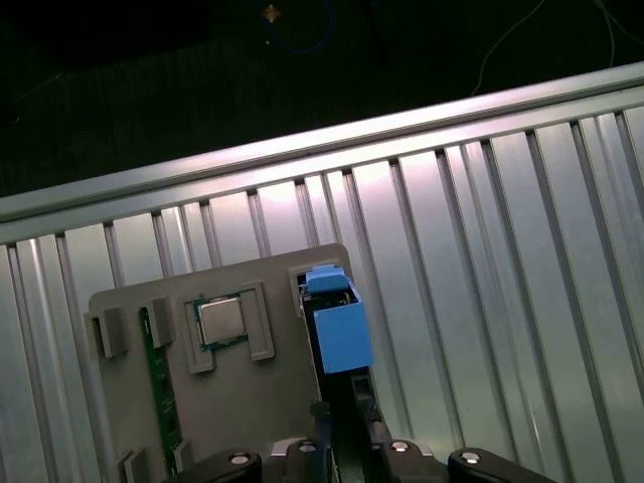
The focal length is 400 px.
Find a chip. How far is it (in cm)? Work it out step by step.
Location: (220, 320)
Opposite edges: (216, 299), (224, 344)
Size in the image = √((224 − 216)² + (344 − 299)²) = 46 px
Real size ≈ 3.5 cm
Depth = focal length × real size ÷ size in the image = 400 × 3.5 ÷ 46 = 30.4 cm
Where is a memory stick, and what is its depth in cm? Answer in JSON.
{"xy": [160, 376], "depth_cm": 29.1}
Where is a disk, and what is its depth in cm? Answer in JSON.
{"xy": [340, 338], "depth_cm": 16.3}
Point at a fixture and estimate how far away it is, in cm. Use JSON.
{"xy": [240, 403], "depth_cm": 30.7}
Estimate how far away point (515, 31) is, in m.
1.160
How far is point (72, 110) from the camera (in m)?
1.127
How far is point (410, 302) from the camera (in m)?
0.321
